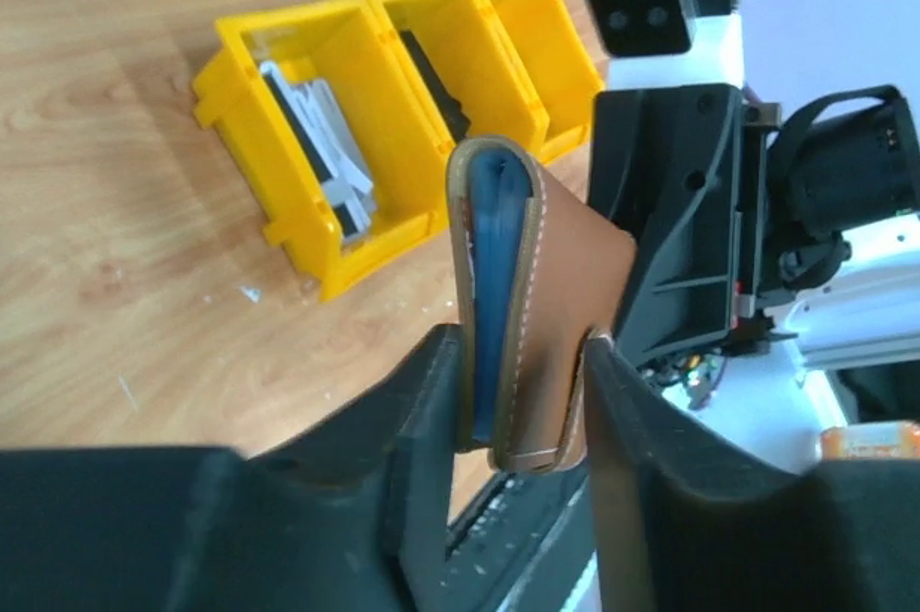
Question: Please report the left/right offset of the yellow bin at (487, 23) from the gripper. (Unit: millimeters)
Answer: It's 41 mm left.

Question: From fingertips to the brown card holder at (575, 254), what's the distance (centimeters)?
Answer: The brown card holder at (575, 254) is 2.7 cm away.

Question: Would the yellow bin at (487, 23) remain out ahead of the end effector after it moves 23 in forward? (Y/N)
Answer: N

